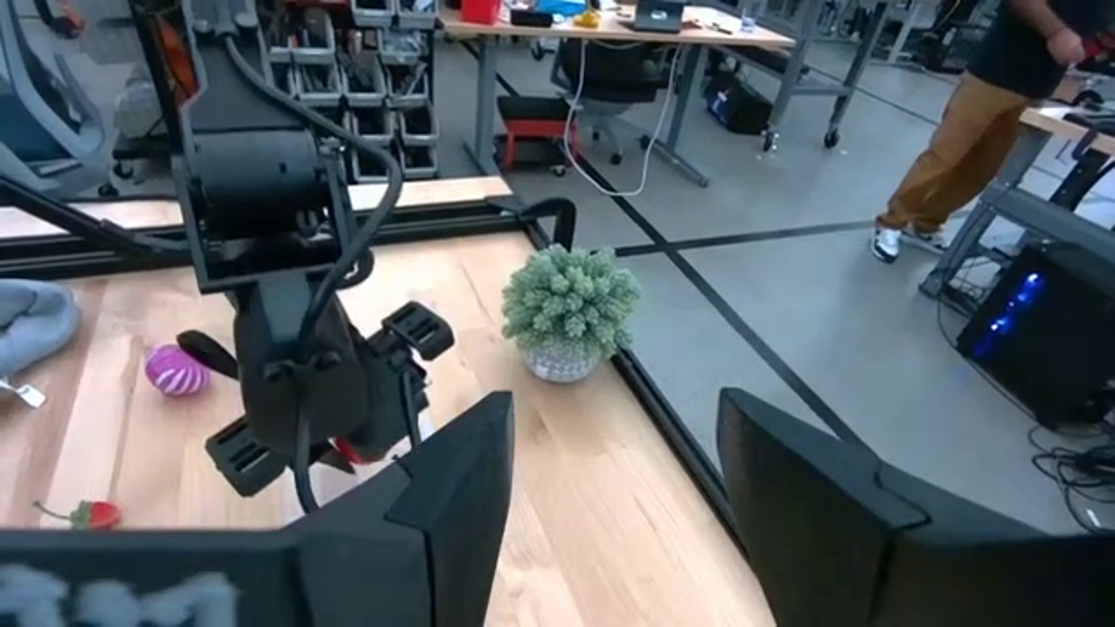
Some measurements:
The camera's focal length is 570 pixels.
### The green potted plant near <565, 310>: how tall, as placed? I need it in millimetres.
132 mm

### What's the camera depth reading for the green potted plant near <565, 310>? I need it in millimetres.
559 mm

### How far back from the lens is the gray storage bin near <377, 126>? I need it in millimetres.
2267 mm

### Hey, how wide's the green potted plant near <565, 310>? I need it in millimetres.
135 mm

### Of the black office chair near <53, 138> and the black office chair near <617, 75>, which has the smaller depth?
The black office chair near <53, 138>

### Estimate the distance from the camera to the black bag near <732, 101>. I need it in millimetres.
3832 mm

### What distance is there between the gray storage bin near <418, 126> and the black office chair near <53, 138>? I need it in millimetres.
1227 mm

